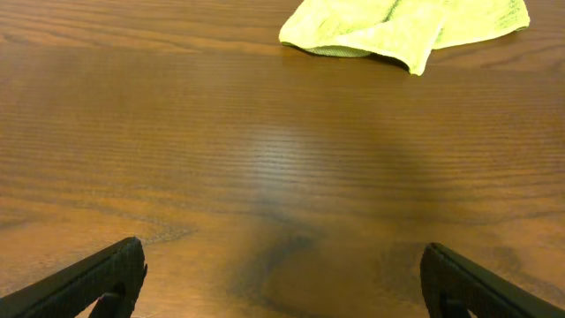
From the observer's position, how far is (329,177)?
21.7 cm

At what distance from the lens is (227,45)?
0.291 meters

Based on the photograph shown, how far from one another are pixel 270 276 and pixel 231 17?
27.1 centimetres

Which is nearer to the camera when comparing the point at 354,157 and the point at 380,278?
the point at 380,278

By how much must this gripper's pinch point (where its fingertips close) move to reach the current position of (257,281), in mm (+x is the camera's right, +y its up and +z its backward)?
(-14, -42, -83)

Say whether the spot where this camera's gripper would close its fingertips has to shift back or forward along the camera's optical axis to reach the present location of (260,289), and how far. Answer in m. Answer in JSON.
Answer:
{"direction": "forward", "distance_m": 0.081}

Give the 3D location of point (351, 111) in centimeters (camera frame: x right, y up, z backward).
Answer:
(6.3, 4.0, -25.0)

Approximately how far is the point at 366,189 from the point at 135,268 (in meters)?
0.165

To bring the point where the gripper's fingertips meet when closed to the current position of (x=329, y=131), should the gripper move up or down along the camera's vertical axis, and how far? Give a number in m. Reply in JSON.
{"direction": "up", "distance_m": 0.057}

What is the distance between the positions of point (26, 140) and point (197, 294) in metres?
0.189

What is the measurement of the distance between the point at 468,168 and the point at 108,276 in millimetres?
244

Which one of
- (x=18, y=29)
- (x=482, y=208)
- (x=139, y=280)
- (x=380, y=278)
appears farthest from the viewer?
(x=18, y=29)

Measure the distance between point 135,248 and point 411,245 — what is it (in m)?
0.171

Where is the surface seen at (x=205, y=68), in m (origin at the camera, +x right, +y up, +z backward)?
(-0.072, 0.086, -0.274)

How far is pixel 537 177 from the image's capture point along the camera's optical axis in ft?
0.721

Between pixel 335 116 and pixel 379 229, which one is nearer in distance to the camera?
pixel 379 229

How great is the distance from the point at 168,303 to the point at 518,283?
0.717ft

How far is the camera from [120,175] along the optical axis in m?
0.214

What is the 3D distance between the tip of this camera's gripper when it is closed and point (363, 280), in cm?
10.8

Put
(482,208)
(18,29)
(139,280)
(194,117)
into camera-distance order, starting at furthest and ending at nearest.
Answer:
1. (18,29)
2. (194,117)
3. (482,208)
4. (139,280)

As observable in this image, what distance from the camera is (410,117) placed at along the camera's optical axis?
0.248 metres

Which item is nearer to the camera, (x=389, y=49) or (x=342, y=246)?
(x=342, y=246)

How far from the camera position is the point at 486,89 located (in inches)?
10.54

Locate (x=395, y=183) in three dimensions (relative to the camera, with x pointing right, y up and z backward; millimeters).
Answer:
(87, -19, -215)

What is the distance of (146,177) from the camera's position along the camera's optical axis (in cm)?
21.4

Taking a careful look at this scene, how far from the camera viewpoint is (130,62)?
27.6 centimetres

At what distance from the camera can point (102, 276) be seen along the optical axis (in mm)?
74
